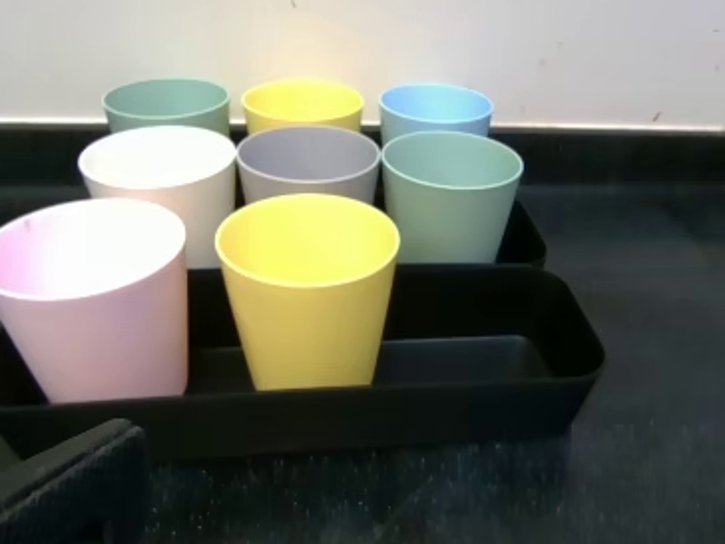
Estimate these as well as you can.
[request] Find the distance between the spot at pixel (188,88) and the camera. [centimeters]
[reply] Close to 41.7 cm.
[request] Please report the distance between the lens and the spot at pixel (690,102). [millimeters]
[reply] About 486 mm.
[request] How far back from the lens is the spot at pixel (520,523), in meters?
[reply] 0.255 m or so.
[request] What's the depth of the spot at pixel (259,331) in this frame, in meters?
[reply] About 0.258 m.
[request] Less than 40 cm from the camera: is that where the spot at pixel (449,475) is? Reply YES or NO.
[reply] YES
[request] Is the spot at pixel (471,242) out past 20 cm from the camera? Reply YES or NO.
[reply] YES
